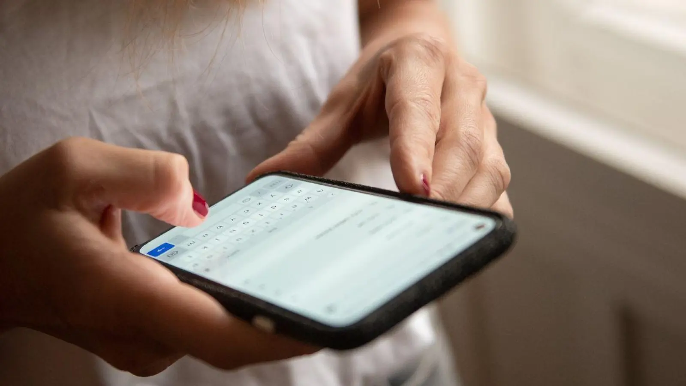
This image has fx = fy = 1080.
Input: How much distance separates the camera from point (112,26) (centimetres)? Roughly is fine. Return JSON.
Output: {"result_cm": 44}
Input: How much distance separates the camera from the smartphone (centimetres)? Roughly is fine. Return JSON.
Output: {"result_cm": 40}
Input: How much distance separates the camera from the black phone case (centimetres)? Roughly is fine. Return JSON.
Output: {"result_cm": 36}
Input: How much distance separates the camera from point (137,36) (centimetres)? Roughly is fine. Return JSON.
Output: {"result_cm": 45}
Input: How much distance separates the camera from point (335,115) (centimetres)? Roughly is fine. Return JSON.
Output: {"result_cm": 48}
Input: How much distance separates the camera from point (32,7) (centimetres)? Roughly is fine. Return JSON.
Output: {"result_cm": 43}
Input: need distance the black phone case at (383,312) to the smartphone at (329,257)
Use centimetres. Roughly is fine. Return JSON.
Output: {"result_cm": 5}
